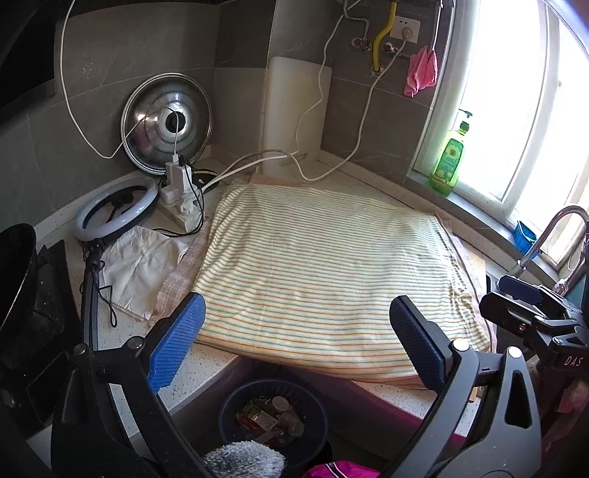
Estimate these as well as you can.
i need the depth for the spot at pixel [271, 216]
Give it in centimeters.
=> 53.4 cm
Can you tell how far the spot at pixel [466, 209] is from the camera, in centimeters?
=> 58.1 cm
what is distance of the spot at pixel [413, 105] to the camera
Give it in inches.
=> 20.7 in
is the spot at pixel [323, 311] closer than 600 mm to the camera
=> yes
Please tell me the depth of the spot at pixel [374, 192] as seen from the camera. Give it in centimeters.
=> 74.0 cm
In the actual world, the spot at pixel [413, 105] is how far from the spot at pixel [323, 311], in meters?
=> 0.615 m
